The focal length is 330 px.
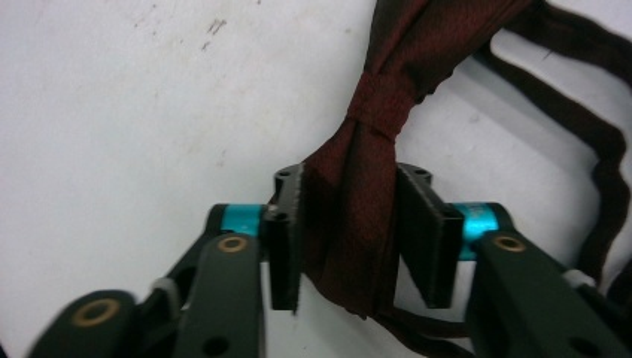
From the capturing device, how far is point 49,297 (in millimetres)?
135

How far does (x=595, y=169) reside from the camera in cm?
10.0

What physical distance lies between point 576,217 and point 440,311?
0.052 metres

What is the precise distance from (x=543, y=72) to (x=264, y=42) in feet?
0.336

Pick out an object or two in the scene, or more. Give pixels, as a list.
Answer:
- dark red bow tie (380,112)

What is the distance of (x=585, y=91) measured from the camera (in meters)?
0.105

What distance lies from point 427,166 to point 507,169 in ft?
0.083

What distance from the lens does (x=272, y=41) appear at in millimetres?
132

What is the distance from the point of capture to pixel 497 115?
0.357 ft

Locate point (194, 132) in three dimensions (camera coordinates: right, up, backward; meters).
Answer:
(-0.050, 0.019, -0.133)

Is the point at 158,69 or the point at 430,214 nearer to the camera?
the point at 430,214

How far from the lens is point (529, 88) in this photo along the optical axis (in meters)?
0.104

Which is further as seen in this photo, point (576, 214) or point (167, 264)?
point (167, 264)

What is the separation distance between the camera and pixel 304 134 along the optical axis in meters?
0.123

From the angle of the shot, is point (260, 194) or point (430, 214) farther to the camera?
point (260, 194)

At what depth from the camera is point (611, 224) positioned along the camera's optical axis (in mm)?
93

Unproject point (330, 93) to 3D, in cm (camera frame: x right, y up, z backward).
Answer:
(0.6, 3.2, -12.3)
